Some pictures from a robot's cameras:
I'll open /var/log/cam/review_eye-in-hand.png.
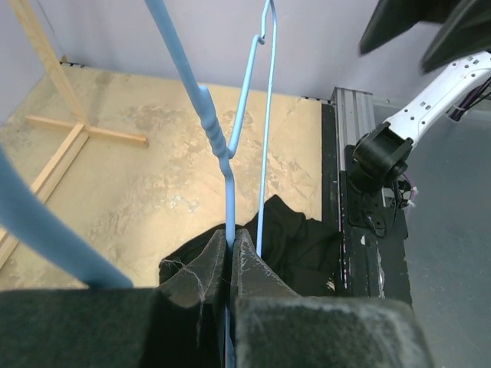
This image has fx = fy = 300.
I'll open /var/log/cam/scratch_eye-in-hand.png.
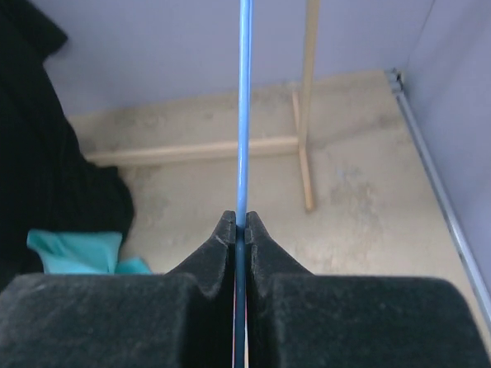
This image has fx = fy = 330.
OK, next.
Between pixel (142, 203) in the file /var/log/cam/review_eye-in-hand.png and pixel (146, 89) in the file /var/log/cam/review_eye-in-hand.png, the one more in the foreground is pixel (142, 203) in the file /var/log/cam/review_eye-in-hand.png.
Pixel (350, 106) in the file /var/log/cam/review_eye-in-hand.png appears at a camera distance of 75 centimeters.
